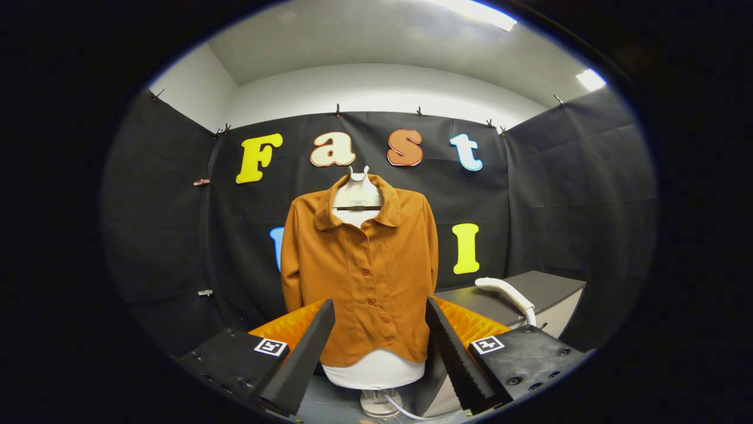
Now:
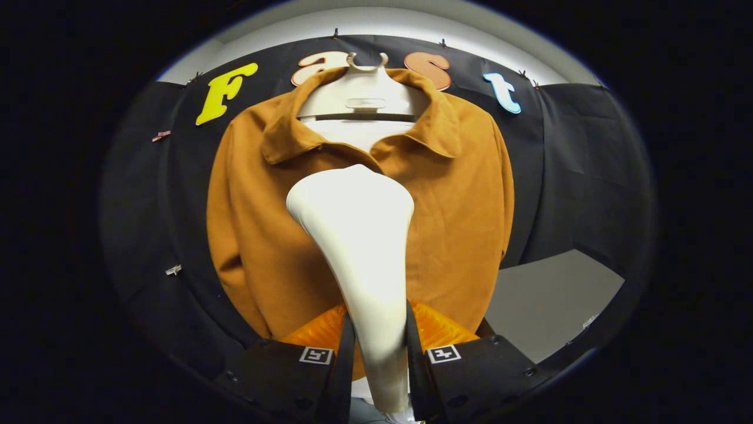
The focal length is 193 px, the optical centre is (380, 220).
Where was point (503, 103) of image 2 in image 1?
[465, 164]
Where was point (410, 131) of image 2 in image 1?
[377, 216]
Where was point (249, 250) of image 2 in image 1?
[306, 268]
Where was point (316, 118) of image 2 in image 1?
[337, 208]
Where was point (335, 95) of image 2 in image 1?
[344, 196]
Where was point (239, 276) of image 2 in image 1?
[295, 282]
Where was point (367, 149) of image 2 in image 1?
[359, 226]
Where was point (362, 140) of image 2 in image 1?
[357, 221]
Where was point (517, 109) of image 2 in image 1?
[479, 166]
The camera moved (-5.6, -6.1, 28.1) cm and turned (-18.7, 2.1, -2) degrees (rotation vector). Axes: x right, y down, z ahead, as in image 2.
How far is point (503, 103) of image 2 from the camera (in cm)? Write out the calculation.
Same point in image 1: (465, 164)
Lens distortion: too large to triangulate
Estimated depth ≈ 56.8 cm
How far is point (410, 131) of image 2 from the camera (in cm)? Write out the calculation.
Same point in image 1: (377, 216)
Lens distortion: too large to triangulate
Estimated depth ≈ 17.7 cm
